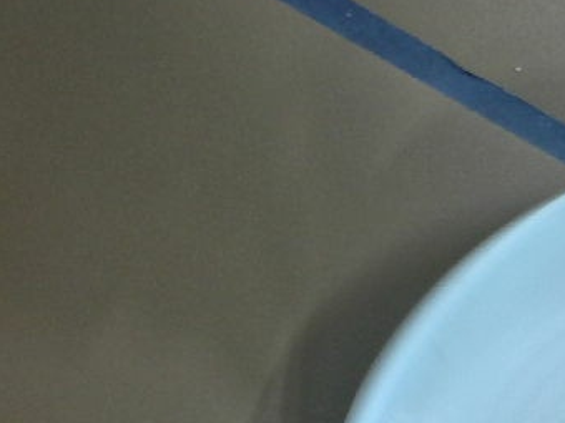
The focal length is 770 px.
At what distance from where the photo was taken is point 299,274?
20.4 centimetres

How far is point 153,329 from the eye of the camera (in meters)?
0.20

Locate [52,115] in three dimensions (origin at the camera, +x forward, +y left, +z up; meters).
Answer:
(0.191, 0.056, 0.024)

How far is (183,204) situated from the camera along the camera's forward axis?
19.8cm

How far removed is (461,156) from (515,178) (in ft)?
0.06

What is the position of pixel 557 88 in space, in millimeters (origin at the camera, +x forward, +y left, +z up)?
(215, -79, 35)

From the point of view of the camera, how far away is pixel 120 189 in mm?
195

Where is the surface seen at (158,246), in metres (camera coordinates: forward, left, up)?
(0.197, 0.031, -0.009)

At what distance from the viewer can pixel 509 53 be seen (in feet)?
0.70

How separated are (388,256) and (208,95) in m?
0.06

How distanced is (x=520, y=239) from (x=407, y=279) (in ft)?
0.11

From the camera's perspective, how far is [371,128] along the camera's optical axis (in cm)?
20.6

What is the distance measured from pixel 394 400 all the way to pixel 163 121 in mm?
90

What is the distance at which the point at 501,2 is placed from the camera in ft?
0.69

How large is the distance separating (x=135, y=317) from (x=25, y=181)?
0.140 ft

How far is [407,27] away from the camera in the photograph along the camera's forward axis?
0.678 ft

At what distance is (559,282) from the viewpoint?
0.20 meters

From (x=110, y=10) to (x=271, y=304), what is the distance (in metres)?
0.09
